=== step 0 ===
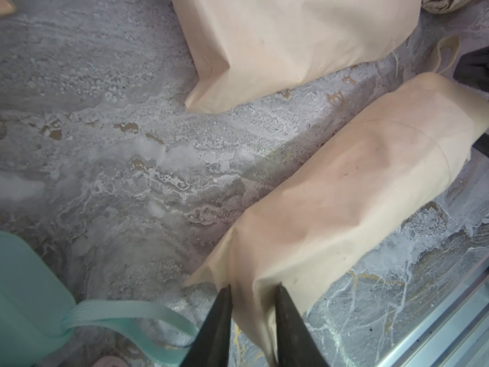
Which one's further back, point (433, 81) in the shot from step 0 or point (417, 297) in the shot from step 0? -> point (417, 297) in the shot from step 0
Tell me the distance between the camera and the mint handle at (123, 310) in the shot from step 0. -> ~0.10 m
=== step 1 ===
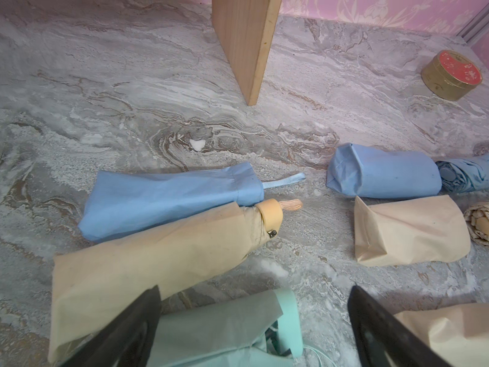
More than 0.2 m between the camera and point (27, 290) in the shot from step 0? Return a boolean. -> false
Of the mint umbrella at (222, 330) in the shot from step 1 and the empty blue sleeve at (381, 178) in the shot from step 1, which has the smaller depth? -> the mint umbrella
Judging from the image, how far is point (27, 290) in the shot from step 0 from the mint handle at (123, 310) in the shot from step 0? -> ~0.04 m
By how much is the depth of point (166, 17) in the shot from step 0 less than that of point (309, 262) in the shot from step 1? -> 0.12 m
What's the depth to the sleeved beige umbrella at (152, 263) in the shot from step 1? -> ~0.17 m
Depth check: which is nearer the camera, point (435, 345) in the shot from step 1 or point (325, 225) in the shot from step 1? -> point (435, 345) in the shot from step 1
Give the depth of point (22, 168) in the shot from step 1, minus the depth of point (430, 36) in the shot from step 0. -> 0.08 m
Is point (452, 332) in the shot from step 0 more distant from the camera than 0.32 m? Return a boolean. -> false
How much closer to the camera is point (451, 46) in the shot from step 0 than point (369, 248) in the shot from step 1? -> 0.06 m
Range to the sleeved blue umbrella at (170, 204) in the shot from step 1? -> ~0.19 m
